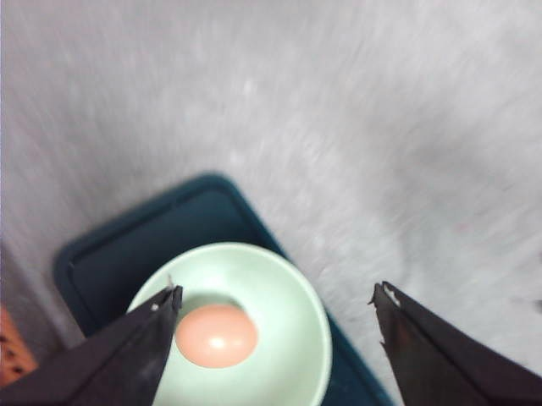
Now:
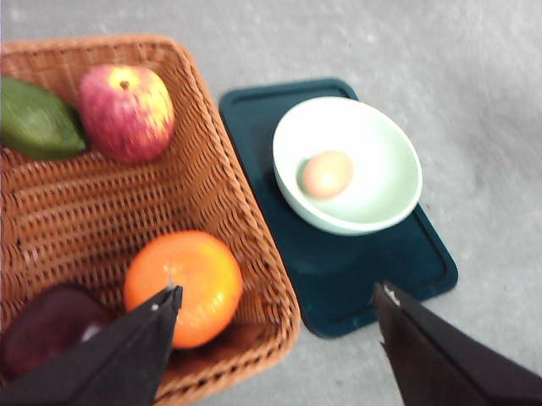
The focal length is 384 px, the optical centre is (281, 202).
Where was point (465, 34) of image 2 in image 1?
[364, 43]
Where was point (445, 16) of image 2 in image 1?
[336, 24]
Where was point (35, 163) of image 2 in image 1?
out of view
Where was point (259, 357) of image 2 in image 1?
out of view
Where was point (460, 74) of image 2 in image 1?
[365, 107]
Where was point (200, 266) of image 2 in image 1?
out of view
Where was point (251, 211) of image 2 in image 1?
out of view
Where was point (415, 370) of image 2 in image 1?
on the gripper
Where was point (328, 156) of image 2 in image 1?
[211, 311]
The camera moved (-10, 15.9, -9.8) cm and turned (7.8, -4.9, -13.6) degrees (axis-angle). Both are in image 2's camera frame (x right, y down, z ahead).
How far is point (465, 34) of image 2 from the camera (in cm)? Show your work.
Same point in image 1: (364, 43)
Lens distortion: small
With the camera's turn undone = (364, 43) rotated by (-7.8, 4.9, 13.6) degrees = (423, 125)
Disparity in y = 125 - 34 = 91 px
Pixels from centre = 125 - 202 = -77 px
Depth = (focal length × move down - pixels from centre × move ahead) / disparity = (384 × 15.9 - (-77) × (-9.8)) / 91 = (6105.6 - 754.6) / 91 = 5351 / 91 = 58.8 cm
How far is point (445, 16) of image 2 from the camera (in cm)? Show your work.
Same point in image 1: (336, 24)
Lens distortion: small
With the camera's turn undone = (336, 24) rotated by (-7.8, 4.9, 13.6) degrees = (400, 102)
Disparity in y = 102 - 16 = 86 px
Pixels from centre = 102 - 202 = -100 px
Depth = (focal length × move down - pixels from centre × move ahead) / disparity = (384 × 15.9 - (-100) × (-9.8)) / 86 = (6105.6 - 980) / 86 = 5125.6 / 86 = 59.6 cm
